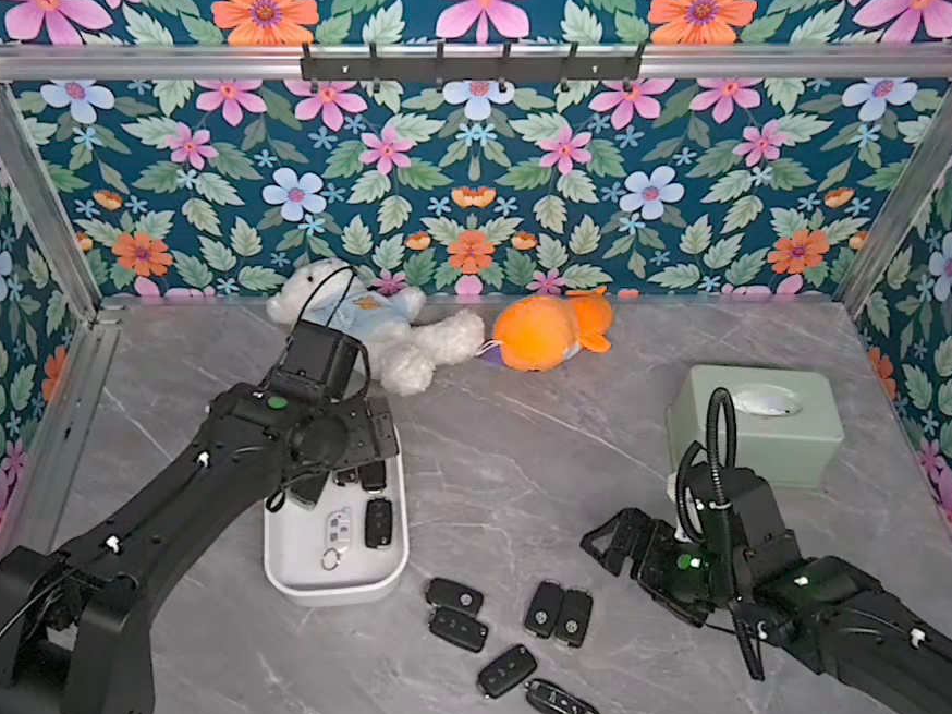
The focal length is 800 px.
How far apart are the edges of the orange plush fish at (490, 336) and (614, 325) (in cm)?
18.5
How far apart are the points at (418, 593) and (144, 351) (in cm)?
55.2
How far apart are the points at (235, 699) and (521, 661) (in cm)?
31.1
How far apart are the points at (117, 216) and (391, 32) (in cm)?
48.5
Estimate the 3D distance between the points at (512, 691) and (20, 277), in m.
0.838
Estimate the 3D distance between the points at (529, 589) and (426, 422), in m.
0.270
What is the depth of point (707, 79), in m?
0.994
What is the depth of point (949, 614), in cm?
92.1
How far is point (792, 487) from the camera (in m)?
1.016
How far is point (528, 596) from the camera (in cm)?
92.5
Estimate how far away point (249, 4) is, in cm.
90.8
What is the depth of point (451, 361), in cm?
109.1
